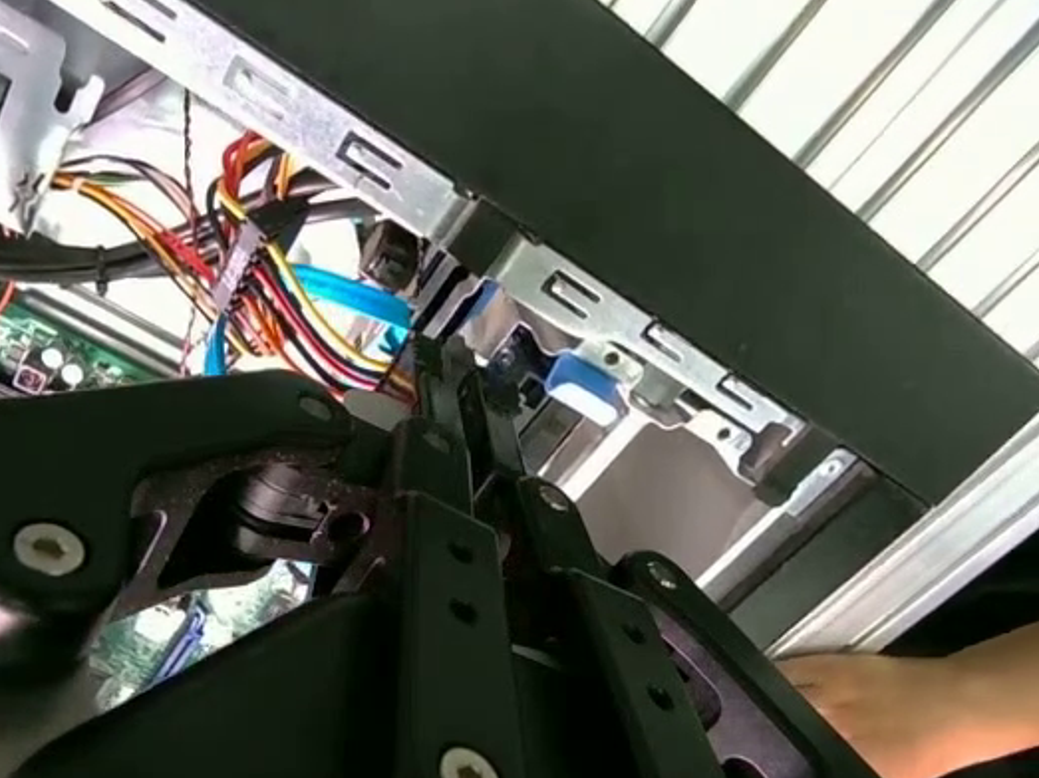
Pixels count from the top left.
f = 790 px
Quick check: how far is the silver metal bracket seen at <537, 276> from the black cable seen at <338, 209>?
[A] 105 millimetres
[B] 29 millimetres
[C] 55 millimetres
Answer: A
